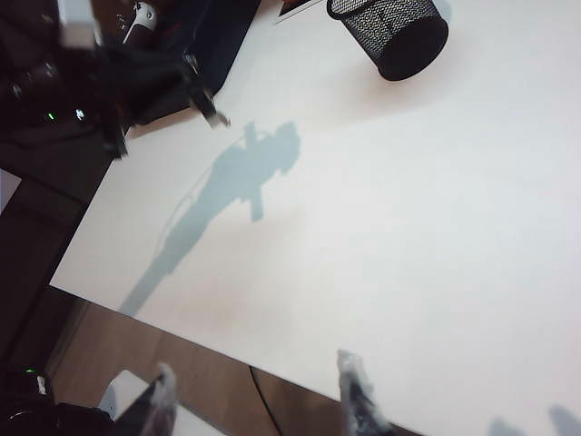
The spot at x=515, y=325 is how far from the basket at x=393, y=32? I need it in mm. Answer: 306
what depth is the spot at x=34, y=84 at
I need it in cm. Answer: 35.6
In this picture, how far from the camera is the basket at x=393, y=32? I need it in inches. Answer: 16.8
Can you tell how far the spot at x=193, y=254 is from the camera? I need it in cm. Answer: 57.5
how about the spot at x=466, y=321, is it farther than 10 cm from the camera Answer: Yes.
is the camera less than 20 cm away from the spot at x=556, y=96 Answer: No.
